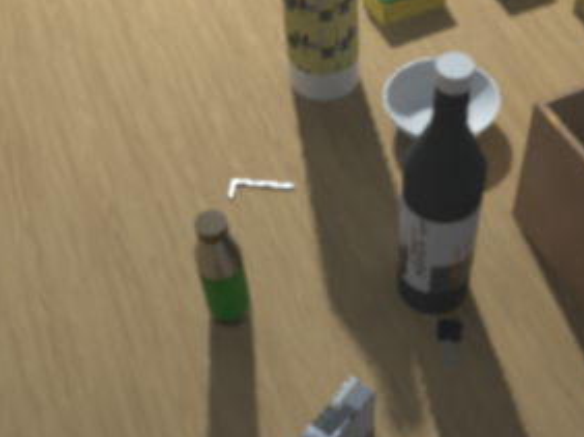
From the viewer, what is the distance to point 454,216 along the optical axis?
0.797 meters

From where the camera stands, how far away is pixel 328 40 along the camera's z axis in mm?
1059

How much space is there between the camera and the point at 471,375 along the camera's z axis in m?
0.872

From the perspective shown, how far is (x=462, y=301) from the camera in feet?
3.036

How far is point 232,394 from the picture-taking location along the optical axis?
2.885ft

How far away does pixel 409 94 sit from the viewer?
1.108m

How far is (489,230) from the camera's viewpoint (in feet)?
3.229
